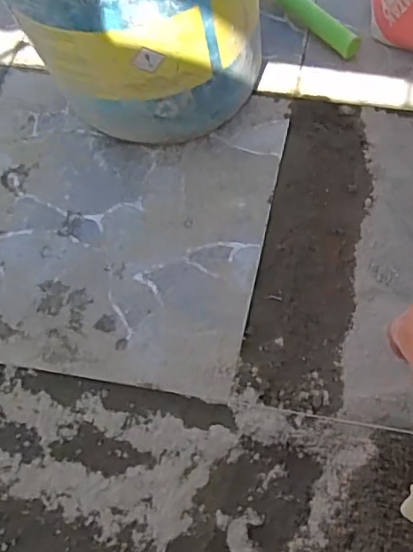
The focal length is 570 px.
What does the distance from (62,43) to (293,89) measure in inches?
12.27

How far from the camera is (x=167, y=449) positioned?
599mm

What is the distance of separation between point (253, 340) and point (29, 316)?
0.842 ft

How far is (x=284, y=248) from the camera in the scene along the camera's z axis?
2.189ft

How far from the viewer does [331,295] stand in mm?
638

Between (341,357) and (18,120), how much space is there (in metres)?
0.53

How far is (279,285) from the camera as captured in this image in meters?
0.65

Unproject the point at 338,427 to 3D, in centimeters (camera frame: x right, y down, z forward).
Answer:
(14.0, 15.8, 57.9)

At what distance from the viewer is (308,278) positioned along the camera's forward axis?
650 mm

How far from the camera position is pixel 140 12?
0.55m

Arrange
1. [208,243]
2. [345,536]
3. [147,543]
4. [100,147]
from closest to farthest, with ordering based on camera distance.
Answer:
[345,536], [147,543], [208,243], [100,147]

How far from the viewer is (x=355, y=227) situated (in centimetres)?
66.6

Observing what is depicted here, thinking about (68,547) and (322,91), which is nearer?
(68,547)

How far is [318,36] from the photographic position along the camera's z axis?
776mm

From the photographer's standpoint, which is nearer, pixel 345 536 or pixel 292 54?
pixel 345 536

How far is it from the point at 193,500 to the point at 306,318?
0.730 feet

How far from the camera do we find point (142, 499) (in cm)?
59.0

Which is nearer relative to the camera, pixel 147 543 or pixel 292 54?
pixel 147 543

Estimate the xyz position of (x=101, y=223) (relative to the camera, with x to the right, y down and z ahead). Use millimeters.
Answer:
(-123, -65, 719)

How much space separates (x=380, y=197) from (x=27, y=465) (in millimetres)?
490

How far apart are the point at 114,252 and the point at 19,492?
27.3 centimetres

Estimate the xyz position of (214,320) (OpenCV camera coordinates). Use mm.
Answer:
(13, 50, 641)

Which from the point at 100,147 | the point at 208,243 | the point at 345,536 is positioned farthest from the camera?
the point at 100,147
